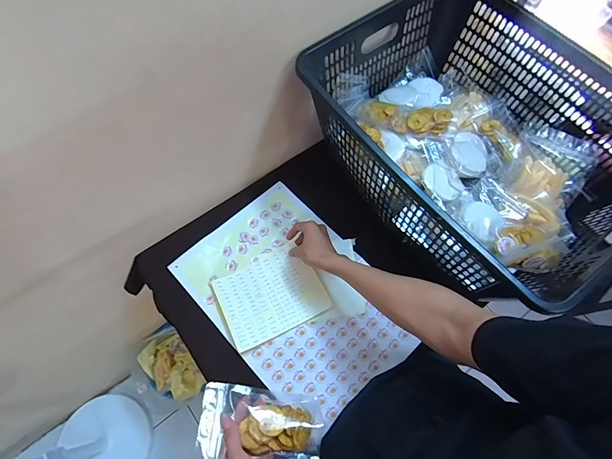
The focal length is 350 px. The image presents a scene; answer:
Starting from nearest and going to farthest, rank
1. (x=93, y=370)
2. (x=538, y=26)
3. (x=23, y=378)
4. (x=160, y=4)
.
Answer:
(x=538, y=26) → (x=160, y=4) → (x=23, y=378) → (x=93, y=370)

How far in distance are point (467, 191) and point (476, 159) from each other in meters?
0.060

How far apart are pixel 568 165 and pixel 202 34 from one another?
784mm

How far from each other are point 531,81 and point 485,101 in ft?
0.315

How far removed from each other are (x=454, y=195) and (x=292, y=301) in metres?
0.381

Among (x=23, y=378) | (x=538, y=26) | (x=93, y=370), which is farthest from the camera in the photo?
(x=93, y=370)

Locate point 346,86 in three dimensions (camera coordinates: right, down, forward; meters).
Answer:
(0.084, -0.295, 0.721)

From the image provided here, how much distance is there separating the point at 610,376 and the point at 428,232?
1.122ft

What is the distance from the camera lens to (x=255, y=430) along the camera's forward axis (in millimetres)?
469

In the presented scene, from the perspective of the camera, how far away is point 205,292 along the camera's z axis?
74.1 centimetres

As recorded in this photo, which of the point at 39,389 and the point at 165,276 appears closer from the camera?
the point at 165,276

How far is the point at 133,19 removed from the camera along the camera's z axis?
0.690m

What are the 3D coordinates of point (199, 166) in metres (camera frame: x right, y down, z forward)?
(-0.249, -0.148, 0.824)

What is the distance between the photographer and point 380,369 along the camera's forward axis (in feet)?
2.239

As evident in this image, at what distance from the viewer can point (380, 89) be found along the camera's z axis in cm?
79.7

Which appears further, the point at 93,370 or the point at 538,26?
the point at 93,370

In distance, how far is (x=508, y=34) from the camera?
0.676 metres

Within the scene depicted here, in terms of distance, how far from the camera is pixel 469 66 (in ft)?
2.541

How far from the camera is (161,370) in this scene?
112.9cm

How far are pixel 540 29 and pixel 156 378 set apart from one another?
4.379 ft

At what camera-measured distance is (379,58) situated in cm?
73.5

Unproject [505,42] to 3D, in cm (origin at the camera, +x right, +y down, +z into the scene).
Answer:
(39.7, -37.1, 68.9)

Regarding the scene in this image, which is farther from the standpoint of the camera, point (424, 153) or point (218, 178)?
point (218, 178)
